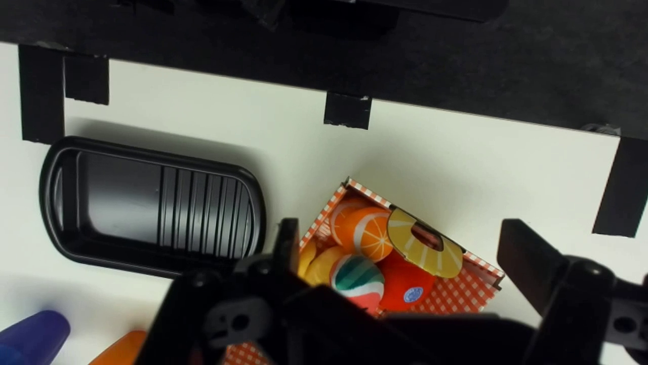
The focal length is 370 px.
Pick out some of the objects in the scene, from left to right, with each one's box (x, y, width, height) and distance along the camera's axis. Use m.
blue plastic object: [0, 310, 70, 55]; 0.451 m
black tape: [18, 45, 46, 99]; 0.408 m
black plastic tray: [39, 137, 226, 140]; 0.449 m
black tape: [64, 55, 45, 50]; 0.408 m
red checkered box: [224, 178, 281, 187]; 0.362 m
black tape: [324, 92, 48, 37]; 0.405 m
toy orange: [330, 197, 41, 47]; 0.391 m
toy orange: [338, 207, 55, 55]; 0.343 m
orange plastic object: [377, 250, 59, 62]; 0.364 m
black tape: [592, 137, 56, 100]; 0.420 m

